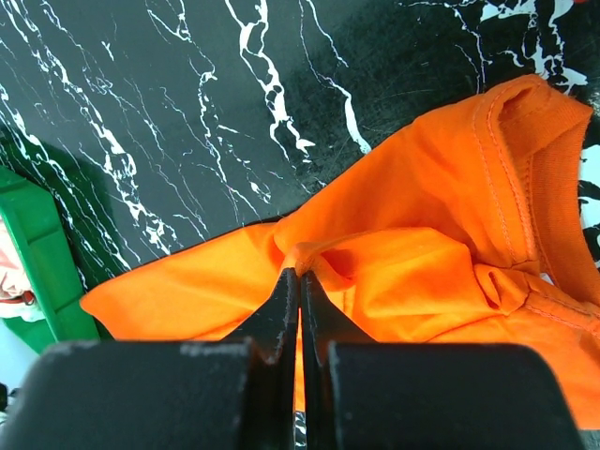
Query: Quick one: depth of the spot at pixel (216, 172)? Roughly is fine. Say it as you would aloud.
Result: Two hundred eighty-two millimetres
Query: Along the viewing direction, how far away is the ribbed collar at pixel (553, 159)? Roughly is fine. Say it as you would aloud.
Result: One hundred fifty-nine millimetres
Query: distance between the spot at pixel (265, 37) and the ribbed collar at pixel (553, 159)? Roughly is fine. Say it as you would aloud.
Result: One hundred sixty-two millimetres
